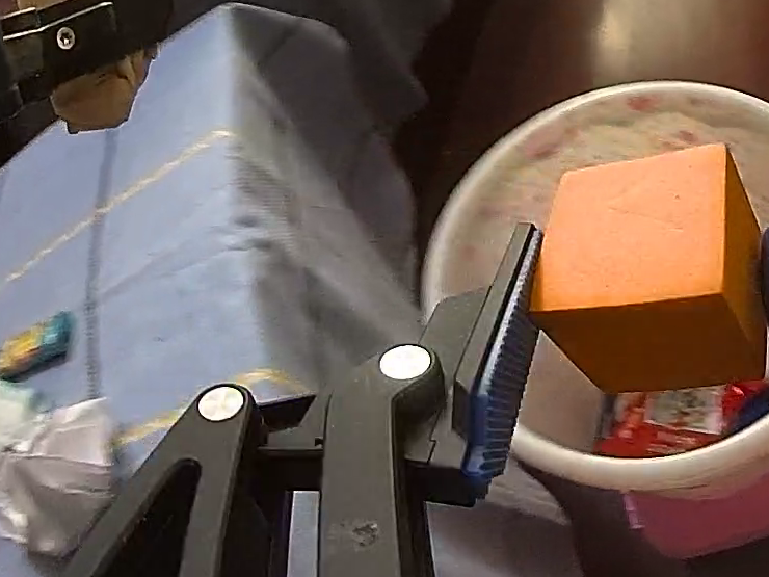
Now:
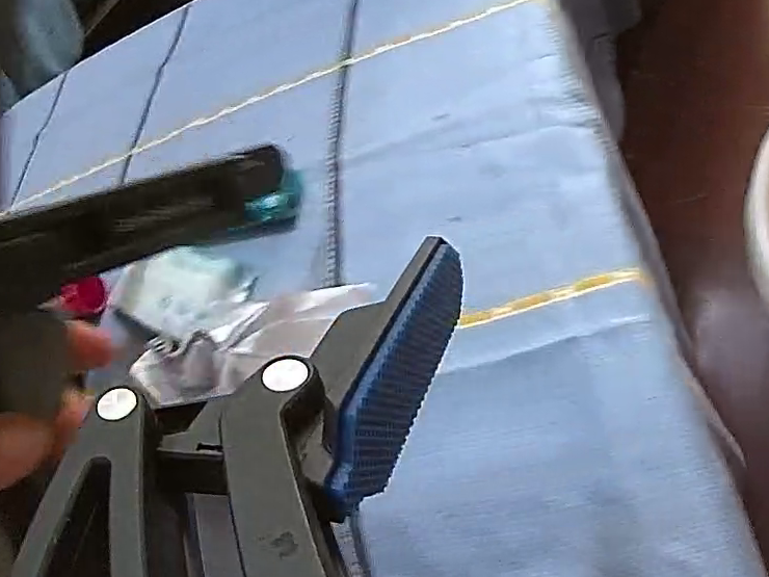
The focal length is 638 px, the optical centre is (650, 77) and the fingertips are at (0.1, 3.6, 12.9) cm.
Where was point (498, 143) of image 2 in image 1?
[187, 271]
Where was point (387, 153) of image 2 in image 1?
[124, 286]
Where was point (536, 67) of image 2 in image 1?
[218, 198]
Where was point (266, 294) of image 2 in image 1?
[51, 412]
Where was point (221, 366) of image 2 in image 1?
[21, 470]
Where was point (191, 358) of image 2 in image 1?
[4, 468]
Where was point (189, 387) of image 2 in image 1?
[3, 491]
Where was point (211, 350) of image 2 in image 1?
[16, 460]
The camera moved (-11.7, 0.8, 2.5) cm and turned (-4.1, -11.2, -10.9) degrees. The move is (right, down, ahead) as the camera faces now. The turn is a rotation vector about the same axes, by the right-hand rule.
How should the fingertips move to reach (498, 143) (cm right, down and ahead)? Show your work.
Same point in image 1: (187, 271)
Lens distortion: too large to triangulate
Depth ≈ 24.4 cm
Right of the camera = (x - centre x) * depth / focal length = (498 - 650) * 24.4 / 638 = -5.8 cm
Down from the camera = (y - centre y) * depth / focal length = (143 - 77) * 24.4 / 638 = 2.5 cm
From the fingertips = (right, down, depth) - fingertips = (-5.8, 2.5, 24.4) - (0.1, 3.6, 12.9) = (-5.9, -1.1, 11.5) cm
Would closing now pinch that exact spot? no
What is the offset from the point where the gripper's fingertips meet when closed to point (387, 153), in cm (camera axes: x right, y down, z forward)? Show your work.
Same point in image 1: (124, 286)
Lens distortion: too large to triangulate
Depth ≈ 25.2 cm
Right of the camera ≈ -11.1 cm
Down from the camera ≈ 3.2 cm
From the fingertips = (right, down, depth) - fingertips = (-11.1, 3.2, 25.2) - (0.1, 3.6, 12.9) = (-11.2, -0.4, 12.3) cm
Would closing now pinch that exact spot? no
